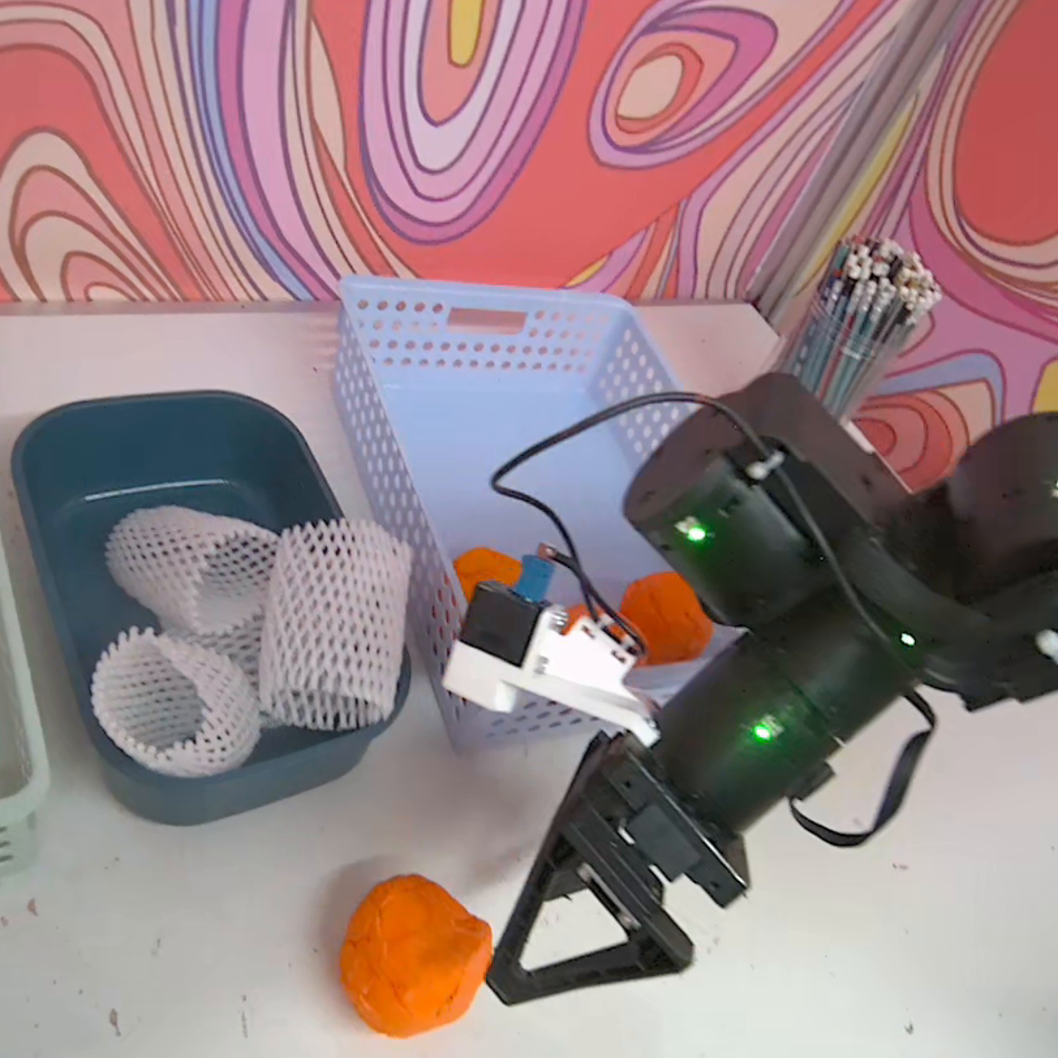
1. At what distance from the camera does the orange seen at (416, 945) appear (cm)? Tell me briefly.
Close to 38.5 cm.
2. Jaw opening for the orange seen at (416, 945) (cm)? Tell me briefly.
Looks like 6.4 cm.
